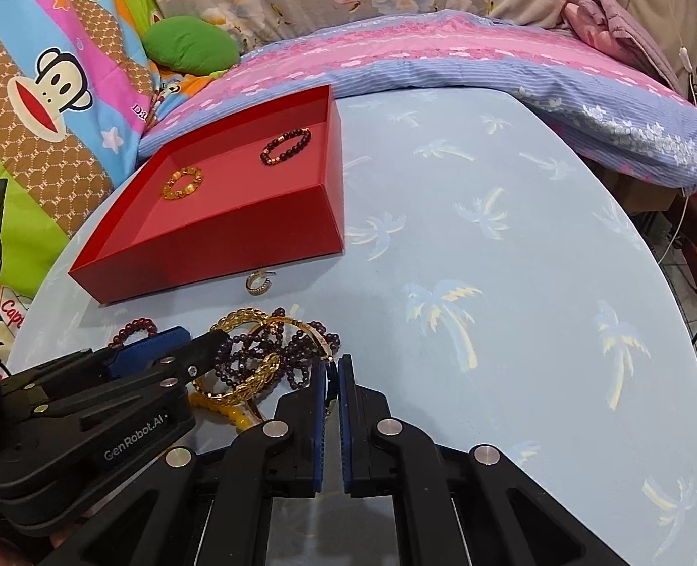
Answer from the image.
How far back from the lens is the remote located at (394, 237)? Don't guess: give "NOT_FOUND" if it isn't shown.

NOT_FOUND

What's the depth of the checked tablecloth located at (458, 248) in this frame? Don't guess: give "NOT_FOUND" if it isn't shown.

NOT_FOUND

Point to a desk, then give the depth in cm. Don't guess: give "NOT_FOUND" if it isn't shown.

(507, 304), 14.7 cm

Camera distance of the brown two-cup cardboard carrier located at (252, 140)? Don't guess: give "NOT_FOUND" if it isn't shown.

NOT_FOUND

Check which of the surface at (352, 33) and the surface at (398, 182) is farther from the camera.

The surface at (352, 33)

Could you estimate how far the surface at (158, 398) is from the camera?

7.9 cm

